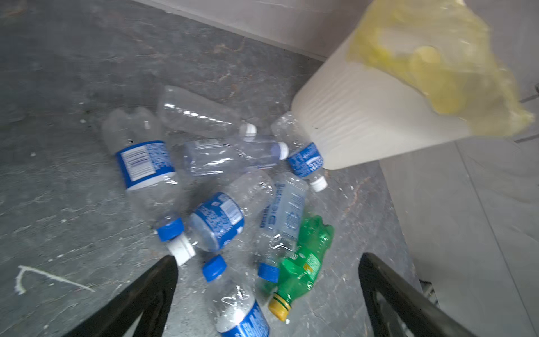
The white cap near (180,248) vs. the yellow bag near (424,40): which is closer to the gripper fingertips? white cap
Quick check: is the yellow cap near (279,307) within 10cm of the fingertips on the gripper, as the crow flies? no
